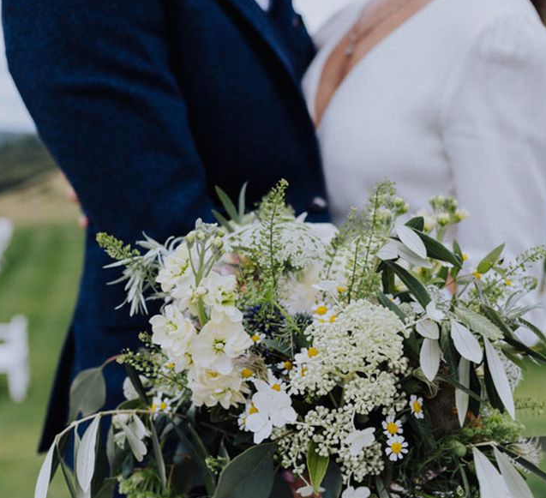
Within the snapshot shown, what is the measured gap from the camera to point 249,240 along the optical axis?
4.35 ft

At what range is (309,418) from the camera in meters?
1.18

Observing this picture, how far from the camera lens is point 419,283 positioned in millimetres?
1220

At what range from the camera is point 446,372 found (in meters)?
1.22

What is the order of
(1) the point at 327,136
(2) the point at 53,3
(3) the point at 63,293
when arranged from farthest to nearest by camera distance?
(3) the point at 63,293 > (1) the point at 327,136 > (2) the point at 53,3

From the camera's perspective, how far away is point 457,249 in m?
1.30

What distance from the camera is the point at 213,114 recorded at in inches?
68.0

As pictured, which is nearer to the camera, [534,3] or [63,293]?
[534,3]

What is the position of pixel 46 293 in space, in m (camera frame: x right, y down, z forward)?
(-4.09, 0.81, 15.10)

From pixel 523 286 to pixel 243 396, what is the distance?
0.49m

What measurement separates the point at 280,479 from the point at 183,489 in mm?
207

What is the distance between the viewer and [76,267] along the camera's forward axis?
17.5 m

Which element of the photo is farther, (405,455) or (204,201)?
(204,201)

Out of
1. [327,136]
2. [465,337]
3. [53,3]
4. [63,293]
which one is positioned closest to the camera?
[465,337]

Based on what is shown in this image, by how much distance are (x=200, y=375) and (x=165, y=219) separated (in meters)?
0.48

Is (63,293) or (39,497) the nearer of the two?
(39,497)

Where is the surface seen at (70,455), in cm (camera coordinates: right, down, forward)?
(-50, 51, 206)

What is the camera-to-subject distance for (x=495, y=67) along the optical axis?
1.68 m

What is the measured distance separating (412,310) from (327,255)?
0.57 ft

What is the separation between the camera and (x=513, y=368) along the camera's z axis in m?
1.30

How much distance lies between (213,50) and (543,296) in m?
7.98

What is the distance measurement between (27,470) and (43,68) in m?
4.72

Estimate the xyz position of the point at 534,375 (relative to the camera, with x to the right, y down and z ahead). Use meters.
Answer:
(2.80, 1.36, 8.79)
